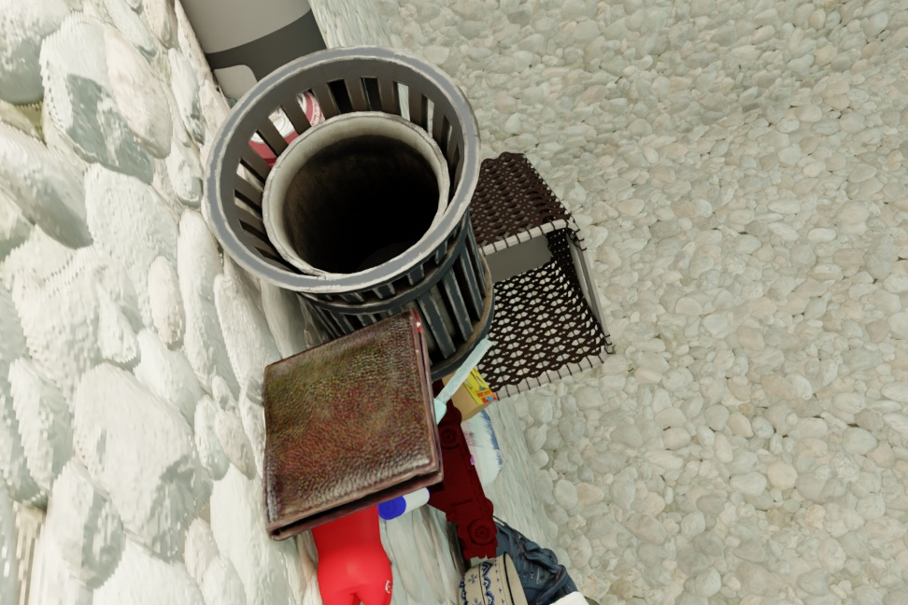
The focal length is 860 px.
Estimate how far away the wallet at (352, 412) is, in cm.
46.9
